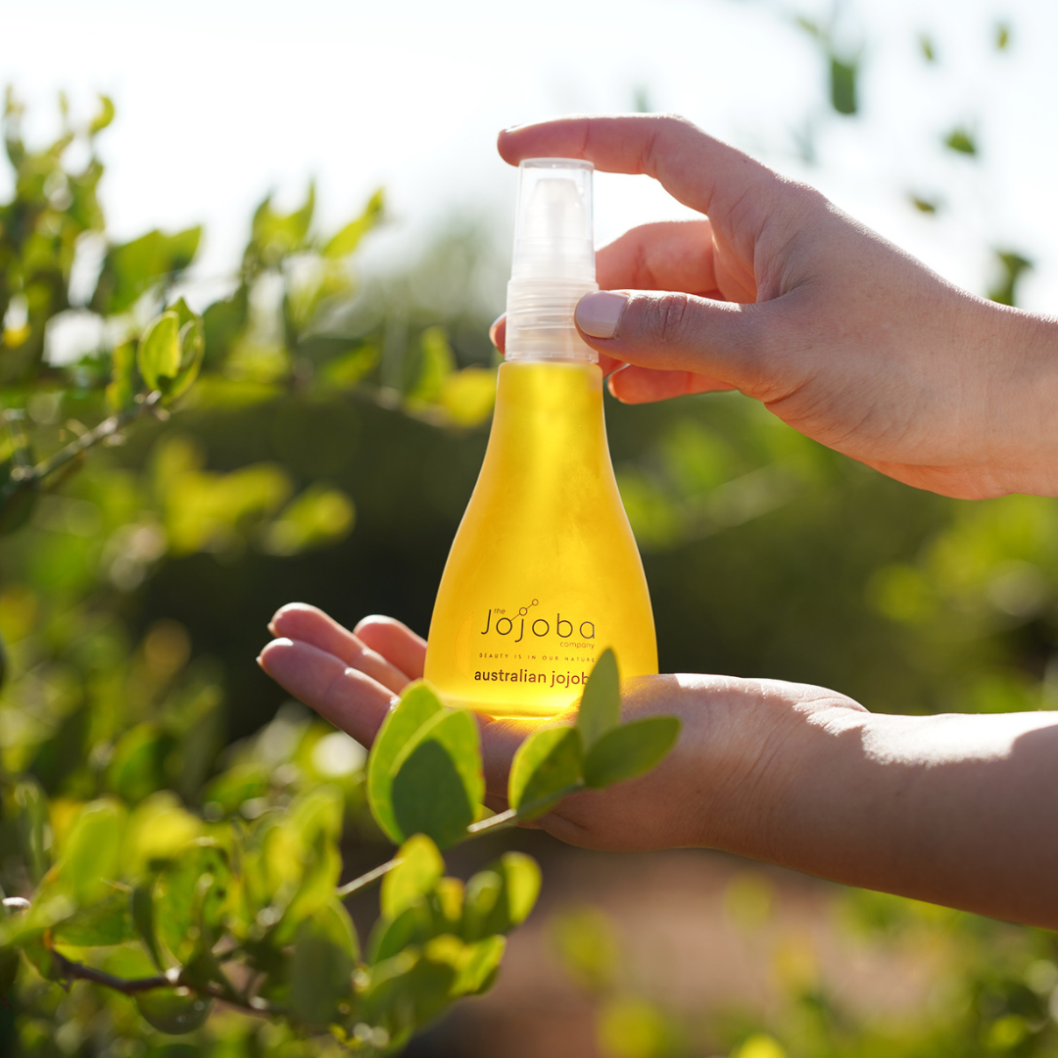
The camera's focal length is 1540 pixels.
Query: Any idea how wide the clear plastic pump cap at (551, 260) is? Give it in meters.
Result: 0.021 m
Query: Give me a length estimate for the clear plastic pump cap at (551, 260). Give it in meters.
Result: 0.053 m
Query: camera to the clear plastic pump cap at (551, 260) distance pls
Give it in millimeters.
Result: 408 mm
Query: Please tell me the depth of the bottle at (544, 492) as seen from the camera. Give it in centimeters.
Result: 40.2 cm
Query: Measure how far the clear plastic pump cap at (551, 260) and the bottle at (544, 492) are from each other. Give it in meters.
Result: 0.062 m
